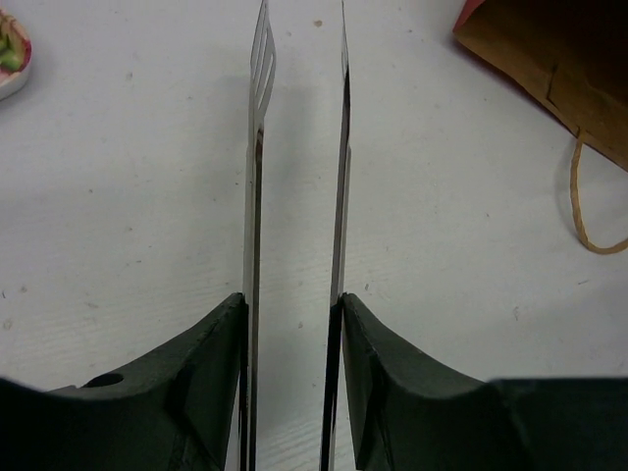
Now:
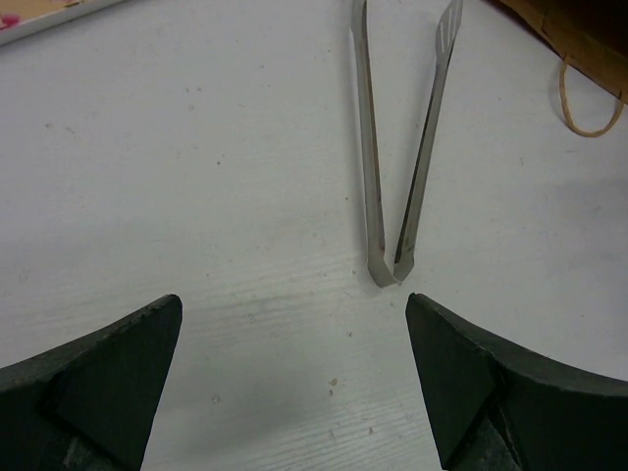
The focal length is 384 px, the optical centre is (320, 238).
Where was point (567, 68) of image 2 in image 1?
[582, 150]
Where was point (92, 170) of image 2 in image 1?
out of view
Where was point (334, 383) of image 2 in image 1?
out of view
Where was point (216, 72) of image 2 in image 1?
[53, 253]
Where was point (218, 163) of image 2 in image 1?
hidden
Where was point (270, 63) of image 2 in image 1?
[142, 221]
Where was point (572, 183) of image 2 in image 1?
[586, 333]
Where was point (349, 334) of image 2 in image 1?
out of view
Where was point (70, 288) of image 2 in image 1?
out of view
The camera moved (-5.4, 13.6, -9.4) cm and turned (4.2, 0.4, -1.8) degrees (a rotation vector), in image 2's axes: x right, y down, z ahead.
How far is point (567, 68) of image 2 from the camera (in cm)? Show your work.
In image 1: (582, 150)
Lens distortion: small
With the camera's turn undone = (582, 150) rotated by (-4.2, -0.4, 1.8) degrees = (577, 188)
Parallax in y = 188 − 68 = 120 px
Pixels from centre = 188 − 238 = -50 px
Depth = (focal length × move down − pixels from centre × move ahead) / parallax = (384 × 13.6 − (-50) × (-9.4)) / 120 = (5222.4 − 470) / 120 = 4752.4 / 120 = 39.6 cm
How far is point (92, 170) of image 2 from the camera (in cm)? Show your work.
In image 1: out of view, so can't triangulate
Depth ≈ 22.6 cm
